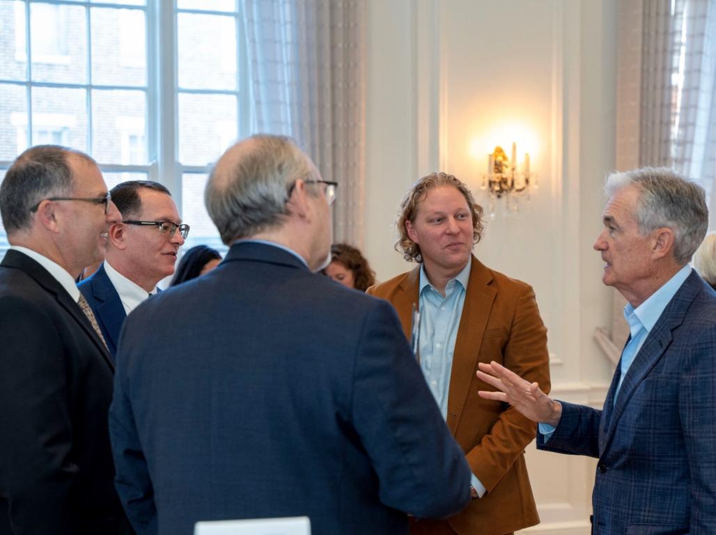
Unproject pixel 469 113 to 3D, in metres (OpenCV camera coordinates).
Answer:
(0.77, -1.06, 5.54)

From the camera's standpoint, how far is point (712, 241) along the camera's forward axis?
10.8 ft

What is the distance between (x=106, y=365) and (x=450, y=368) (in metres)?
1.20

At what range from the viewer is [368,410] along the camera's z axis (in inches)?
57.3

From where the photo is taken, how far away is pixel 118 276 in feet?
9.33

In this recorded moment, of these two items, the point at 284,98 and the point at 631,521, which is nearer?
the point at 631,521

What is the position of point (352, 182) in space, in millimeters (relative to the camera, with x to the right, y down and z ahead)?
(-36, -585, 5586)

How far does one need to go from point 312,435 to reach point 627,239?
1.16 m

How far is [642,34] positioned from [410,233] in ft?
12.1

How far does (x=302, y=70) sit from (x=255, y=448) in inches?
173

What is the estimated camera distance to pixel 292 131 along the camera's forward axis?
5516mm

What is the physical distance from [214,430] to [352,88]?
4.42 m

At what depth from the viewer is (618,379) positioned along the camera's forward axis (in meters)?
2.27

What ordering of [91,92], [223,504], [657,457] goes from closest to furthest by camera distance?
1. [223,504]
2. [657,457]
3. [91,92]

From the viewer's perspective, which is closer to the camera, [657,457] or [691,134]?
[657,457]

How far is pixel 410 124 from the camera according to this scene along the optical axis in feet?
18.7

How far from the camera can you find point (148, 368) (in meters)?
1.56

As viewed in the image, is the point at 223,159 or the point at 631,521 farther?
the point at 631,521

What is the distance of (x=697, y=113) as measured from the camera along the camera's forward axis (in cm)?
597

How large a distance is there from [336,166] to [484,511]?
332cm

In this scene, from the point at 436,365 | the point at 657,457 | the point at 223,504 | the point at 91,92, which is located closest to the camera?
the point at 223,504

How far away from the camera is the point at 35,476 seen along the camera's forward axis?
5.86 ft

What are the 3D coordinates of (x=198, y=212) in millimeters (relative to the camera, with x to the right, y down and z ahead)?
(-1133, -394, 5754)
